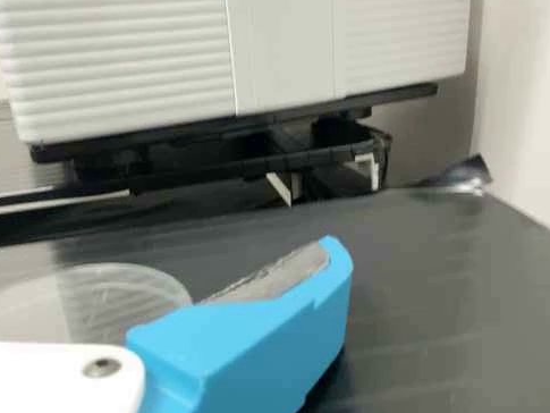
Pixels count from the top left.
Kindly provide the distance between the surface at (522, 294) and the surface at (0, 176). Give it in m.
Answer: approximately 0.369 metres
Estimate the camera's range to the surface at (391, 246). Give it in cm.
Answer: approximately 20.3 centimetres
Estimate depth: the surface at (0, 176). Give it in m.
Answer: approximately 0.389 metres
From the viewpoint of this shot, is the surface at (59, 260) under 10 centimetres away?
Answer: no
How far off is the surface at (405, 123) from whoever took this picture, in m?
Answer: approximately 0.491 metres
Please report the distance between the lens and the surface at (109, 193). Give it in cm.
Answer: approximately 35.5 centimetres
